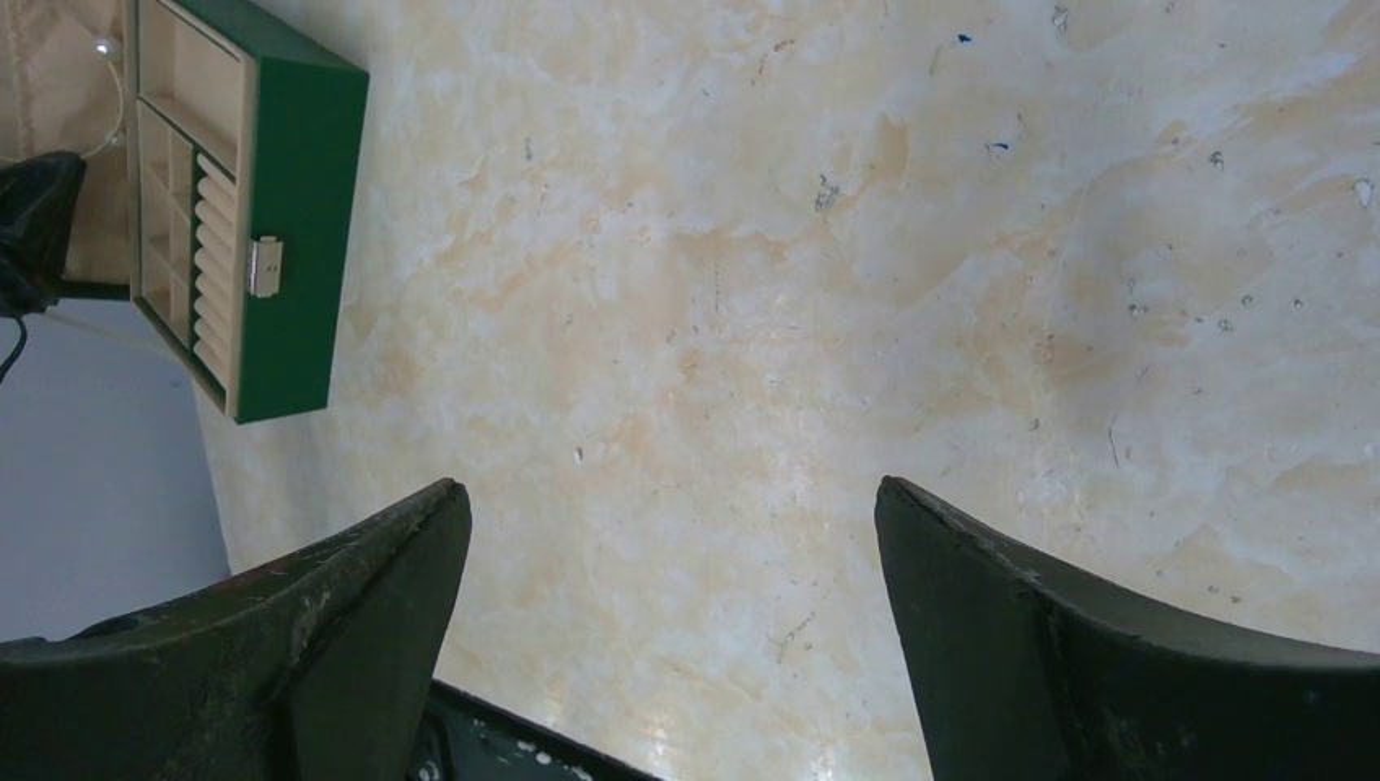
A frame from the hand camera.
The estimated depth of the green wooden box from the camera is 36.5 cm.
